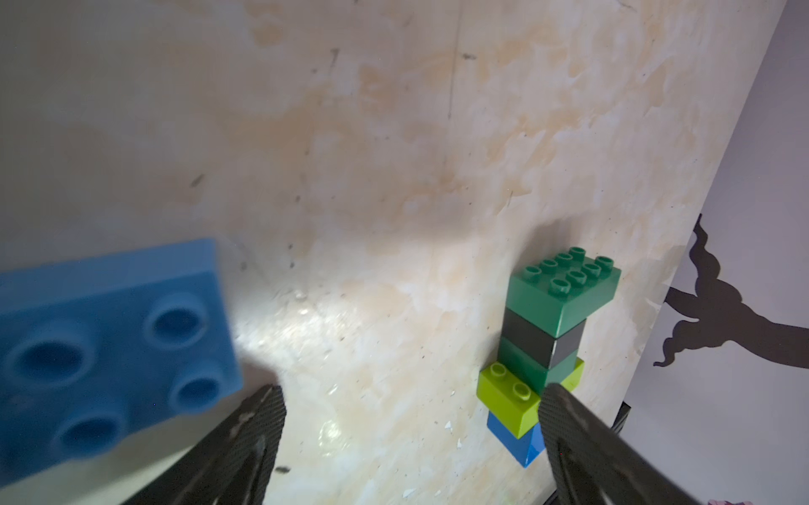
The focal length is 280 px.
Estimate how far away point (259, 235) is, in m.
0.078
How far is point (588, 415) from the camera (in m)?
0.077
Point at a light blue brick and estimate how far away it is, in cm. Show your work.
Pixel: (110, 350)
Edge pixels: (91, 258), (122, 438)
Span in the image = sqrt((122 - 91)**2 + (438 - 258)**2) = 183 px
Real span ~ 3.5 cm
Depth = focal length * real span / span in the image = 280 * 3.5 / 183 = 5.4 cm
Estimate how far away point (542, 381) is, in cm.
15.5
